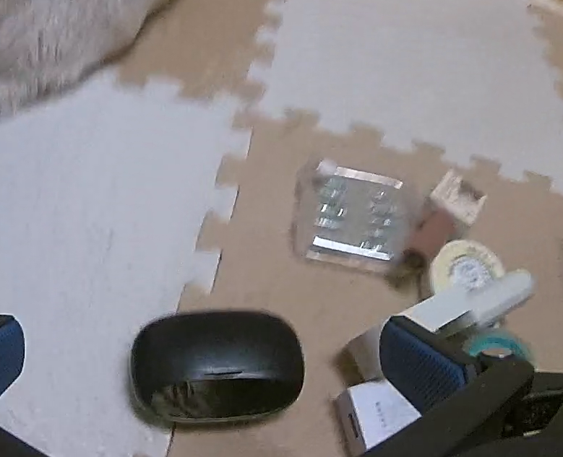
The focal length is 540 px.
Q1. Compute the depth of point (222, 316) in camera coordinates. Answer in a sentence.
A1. The distance from the camera to point (222, 316) comes out to 9.5 inches.

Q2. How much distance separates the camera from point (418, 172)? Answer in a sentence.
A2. Point (418, 172) sits 13.9 inches from the camera.

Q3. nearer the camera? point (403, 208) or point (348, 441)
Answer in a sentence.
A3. Of point (403, 208) and point (348, 441), the camera is closer to point (348, 441).

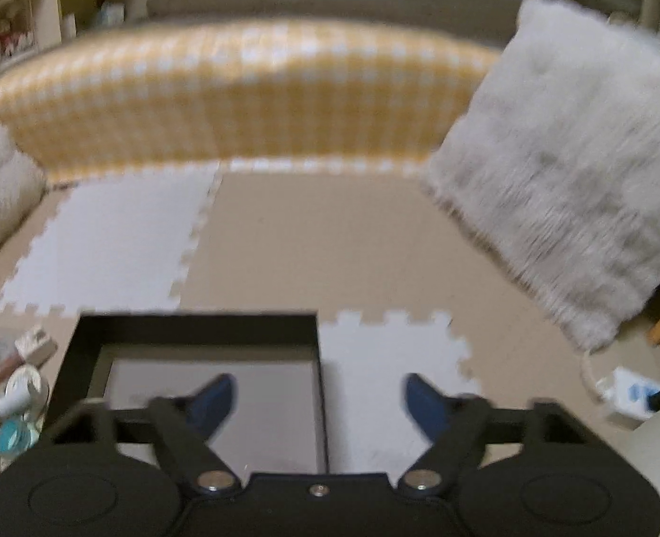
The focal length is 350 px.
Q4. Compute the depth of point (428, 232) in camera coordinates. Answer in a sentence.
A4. The distance from the camera to point (428, 232) comes out to 17.5 inches.

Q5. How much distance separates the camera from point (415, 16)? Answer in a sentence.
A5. Point (415, 16) sits 46.6 inches from the camera.

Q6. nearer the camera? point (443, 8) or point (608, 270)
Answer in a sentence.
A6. Of point (443, 8) and point (608, 270), the camera is closer to point (608, 270).

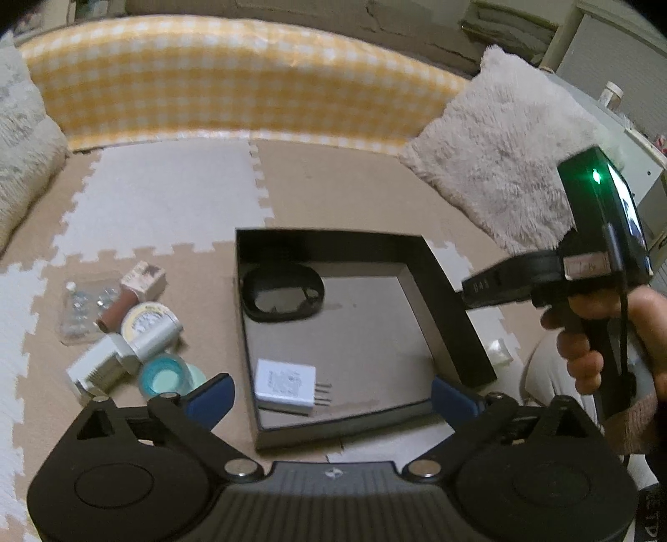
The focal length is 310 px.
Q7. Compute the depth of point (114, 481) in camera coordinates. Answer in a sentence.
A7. The distance from the camera to point (114, 481) comes out to 1.8 inches.

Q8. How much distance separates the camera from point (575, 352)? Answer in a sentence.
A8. Point (575, 352) sits 6.3 inches from the camera.

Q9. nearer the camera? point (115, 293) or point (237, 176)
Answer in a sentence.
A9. Of point (115, 293) and point (237, 176), the camera is closer to point (115, 293).

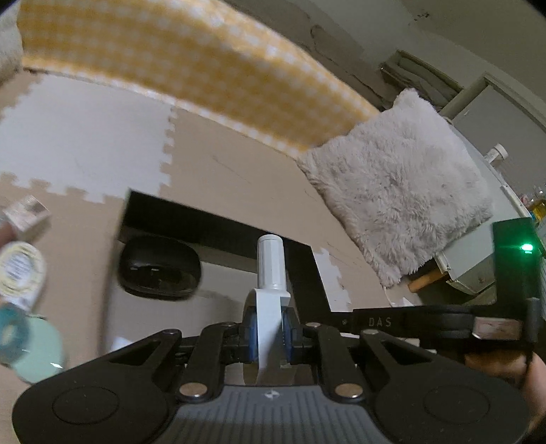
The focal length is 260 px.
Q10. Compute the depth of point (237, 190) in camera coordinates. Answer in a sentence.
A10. The distance from the camera to point (237, 190) comes out to 15.9 inches.

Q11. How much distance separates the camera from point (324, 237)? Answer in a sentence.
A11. Point (324, 237) sits 18.7 inches from the camera.

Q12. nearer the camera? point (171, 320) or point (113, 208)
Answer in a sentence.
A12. Of point (171, 320) and point (113, 208), the camera is closer to point (171, 320).

